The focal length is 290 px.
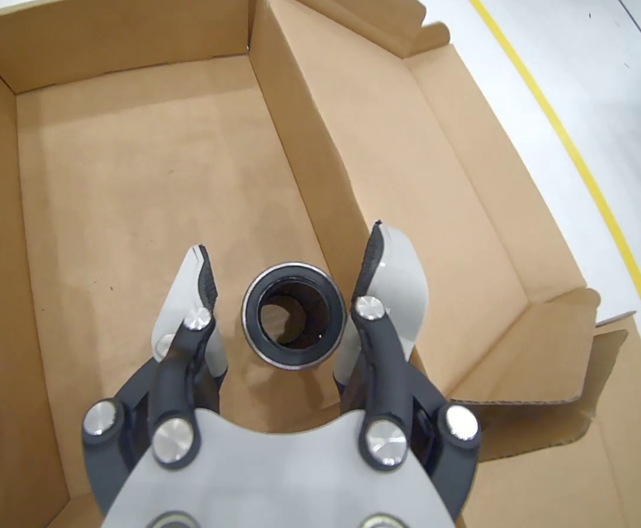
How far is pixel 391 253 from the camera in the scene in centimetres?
10.4

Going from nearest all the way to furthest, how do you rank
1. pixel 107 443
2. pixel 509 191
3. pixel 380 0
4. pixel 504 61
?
pixel 107 443, pixel 380 0, pixel 509 191, pixel 504 61

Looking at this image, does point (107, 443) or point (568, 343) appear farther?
point (568, 343)

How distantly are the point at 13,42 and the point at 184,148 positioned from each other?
0.452ft

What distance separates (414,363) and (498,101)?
1600mm

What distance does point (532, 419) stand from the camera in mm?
140

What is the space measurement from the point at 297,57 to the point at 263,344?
0.184m

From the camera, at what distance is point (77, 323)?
16.9cm

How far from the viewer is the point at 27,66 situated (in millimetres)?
172

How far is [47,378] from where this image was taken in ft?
0.517

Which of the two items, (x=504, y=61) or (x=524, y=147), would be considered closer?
(x=524, y=147)

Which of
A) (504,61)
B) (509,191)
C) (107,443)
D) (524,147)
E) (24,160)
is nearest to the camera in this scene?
(107,443)

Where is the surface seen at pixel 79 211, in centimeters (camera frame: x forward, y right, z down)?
(18.3, -17.5, -3.7)

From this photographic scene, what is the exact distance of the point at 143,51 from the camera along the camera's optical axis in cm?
20.4

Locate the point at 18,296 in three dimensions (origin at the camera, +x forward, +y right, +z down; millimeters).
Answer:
(152, -187, 21)

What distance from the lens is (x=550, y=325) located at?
0.223 metres

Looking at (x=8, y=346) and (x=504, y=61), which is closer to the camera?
(x=8, y=346)

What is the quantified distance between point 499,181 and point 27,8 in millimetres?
423

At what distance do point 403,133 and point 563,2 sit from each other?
306.3 cm

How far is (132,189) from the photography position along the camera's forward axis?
195mm

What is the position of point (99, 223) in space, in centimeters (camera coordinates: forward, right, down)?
(18.5, -16.0, -2.9)

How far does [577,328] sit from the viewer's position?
20.5 centimetres

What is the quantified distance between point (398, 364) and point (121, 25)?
0.935ft
